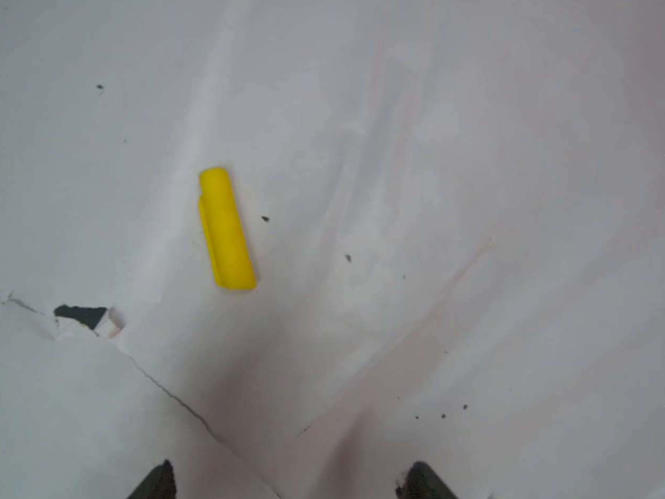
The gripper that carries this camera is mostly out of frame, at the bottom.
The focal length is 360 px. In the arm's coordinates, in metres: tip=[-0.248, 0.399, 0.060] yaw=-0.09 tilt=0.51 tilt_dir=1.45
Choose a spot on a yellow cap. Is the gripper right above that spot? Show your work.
Yellow cap: pixel (219, 215)
Where the gripper would land: (284, 425)
Error right in the image ≈ -0.024 m
Error up in the image ≈ 0.074 m
Image right, in the arm's axes = (cos(yaw), sin(yaw)) = (cos(-0.09), sin(-0.09)) = (0.996, -0.090)
Image up, in the arm's axes = (-sin(yaw), cos(yaw)) = (0.090, 0.996)
Move = error right × image right + error up × image up = -0.024 × (0.996, -0.090) + 0.074 × (0.090, 0.996) = (-0.017, 0.076) m
New position = tip + move = (-0.248, 0.399) + (-0.017, 0.076) = (-0.265, 0.475) m
Length of the move = √((-0.017)² + 0.076²) = 0.078 m
Lined up (within 0.02 m)? 0.078 ≥ 0.02, so no
